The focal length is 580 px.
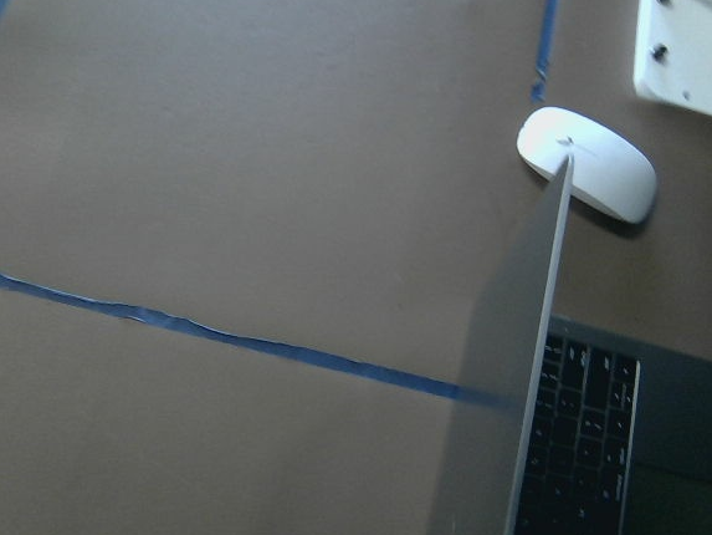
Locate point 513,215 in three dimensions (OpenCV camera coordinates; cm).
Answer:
(11.6, -3.8, 42.6)

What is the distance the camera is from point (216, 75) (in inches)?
16.32

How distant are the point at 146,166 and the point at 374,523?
0.27 meters

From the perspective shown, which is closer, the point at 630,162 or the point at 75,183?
the point at 75,183

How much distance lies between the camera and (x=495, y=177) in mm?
430

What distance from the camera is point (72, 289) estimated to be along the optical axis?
361mm

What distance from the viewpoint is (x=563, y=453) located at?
360 millimetres

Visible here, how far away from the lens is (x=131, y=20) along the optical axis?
41.4 centimetres

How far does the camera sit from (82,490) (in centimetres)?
33.3

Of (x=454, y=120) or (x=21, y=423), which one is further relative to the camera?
(x=454, y=120)

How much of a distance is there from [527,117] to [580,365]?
0.636 feet

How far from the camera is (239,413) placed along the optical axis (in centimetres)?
35.8

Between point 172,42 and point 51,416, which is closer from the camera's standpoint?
point 51,416

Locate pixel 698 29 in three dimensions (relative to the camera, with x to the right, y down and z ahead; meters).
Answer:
(0.293, -0.203, 0.490)

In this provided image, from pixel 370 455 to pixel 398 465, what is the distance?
0.73 inches

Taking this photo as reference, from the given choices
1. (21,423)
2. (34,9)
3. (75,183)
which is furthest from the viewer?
(34,9)

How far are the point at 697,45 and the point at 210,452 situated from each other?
1.641 feet

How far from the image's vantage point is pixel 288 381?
1.208 ft

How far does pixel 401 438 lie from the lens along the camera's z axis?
0.37 meters

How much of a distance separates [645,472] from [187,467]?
28.5 cm

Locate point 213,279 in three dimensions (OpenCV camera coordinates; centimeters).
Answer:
(-9.3, 0.8, 37.7)

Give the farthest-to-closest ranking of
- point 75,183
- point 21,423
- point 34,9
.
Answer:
point 34,9 > point 75,183 > point 21,423

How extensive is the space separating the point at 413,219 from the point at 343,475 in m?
0.18
